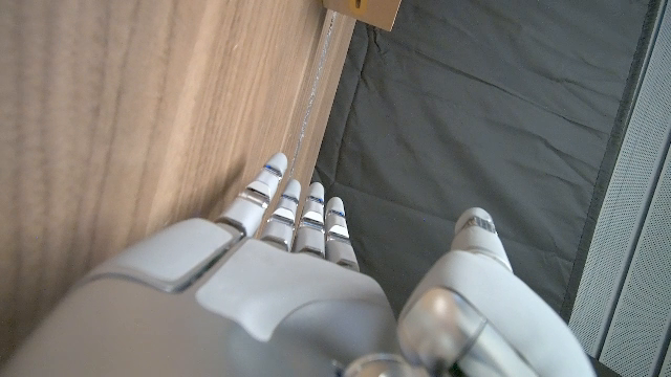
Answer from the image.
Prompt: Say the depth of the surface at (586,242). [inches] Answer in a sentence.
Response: The range from the camera to the surface at (586,242) is 26.9 inches.

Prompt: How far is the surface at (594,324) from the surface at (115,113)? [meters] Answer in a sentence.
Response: The surface at (594,324) and the surface at (115,113) sit about 1.883 meters from each other.

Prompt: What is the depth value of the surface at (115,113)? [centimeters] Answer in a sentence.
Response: The range from the camera to the surface at (115,113) is 8.2 centimeters.

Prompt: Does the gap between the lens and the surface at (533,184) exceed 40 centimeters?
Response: Yes.

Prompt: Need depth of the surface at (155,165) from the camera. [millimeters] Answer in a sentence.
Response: The distance from the camera to the surface at (155,165) is 106 millimeters.

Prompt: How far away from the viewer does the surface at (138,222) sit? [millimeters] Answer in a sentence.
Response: Seen from the camera, the surface at (138,222) lies at a depth of 106 millimeters.

